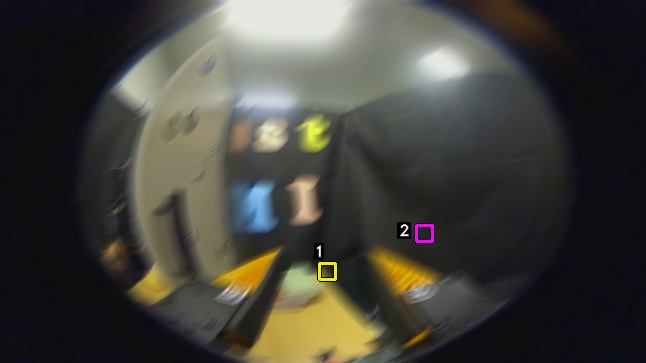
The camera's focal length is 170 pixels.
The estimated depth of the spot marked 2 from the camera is 592 millimetres.
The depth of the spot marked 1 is 927 millimetres.
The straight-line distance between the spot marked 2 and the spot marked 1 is 676 millimetres.
